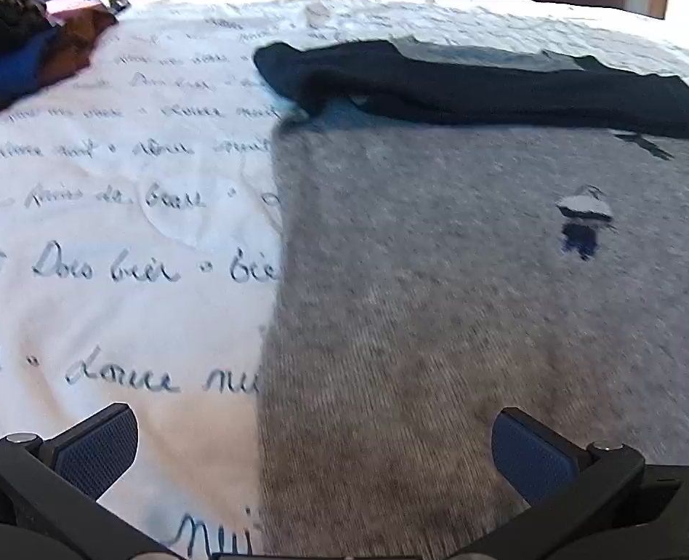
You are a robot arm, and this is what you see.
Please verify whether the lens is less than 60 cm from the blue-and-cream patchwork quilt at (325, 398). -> This image doesn't seem to have a blue-and-cream patchwork quilt in it.
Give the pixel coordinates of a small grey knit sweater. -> (527, 305)
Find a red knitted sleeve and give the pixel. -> The camera can't see the red knitted sleeve from here.
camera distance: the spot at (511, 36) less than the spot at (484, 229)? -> No
